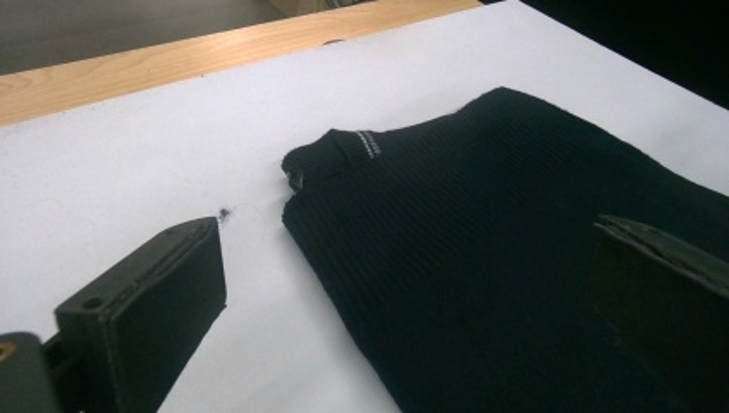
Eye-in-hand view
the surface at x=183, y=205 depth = 0.205 m
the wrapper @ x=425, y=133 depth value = no wrapper in view
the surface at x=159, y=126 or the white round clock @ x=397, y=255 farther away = no white round clock in view
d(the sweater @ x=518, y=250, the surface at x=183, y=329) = 0.168 m
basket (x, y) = no basket visible
